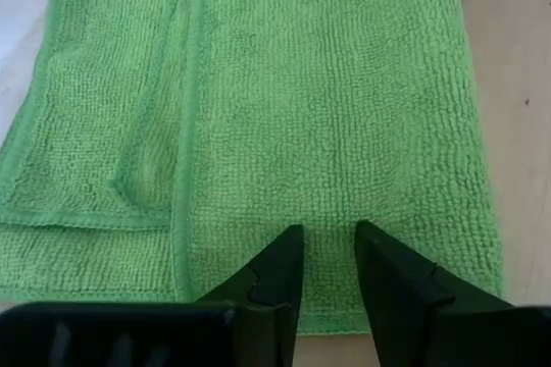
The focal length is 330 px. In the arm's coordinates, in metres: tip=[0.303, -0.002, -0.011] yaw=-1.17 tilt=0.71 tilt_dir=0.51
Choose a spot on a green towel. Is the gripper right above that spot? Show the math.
Green towel: at (228, 120)
Going straight down, the gripper lands at: (326, 245)
Gap right in the image: about -0.036 m
Gap up in the image: about 0.050 m
Image right, in the arm's axes = (cos(yaw), sin(yaw)) = (cos(-1.17), sin(-1.17)) = (0.390, -0.921)
Image up, in the arm's axes = (-sin(yaw), cos(yaw)) = (0.921, 0.390)
Move = gap right * image right + gap up * image up = -0.036 * (0.390, -0.921) + 0.050 * (0.921, 0.390) = (0.032, 0.053) m
Target = tip + move = (0.303, -0.002) + (0.032, 0.053) = (0.335, 0.051) m
Distance to move = sqrt(0.032^2 + 0.053^2) = 0.062 m
Lined up (within 0.02 m)? 0.062 >= 0.02, so no
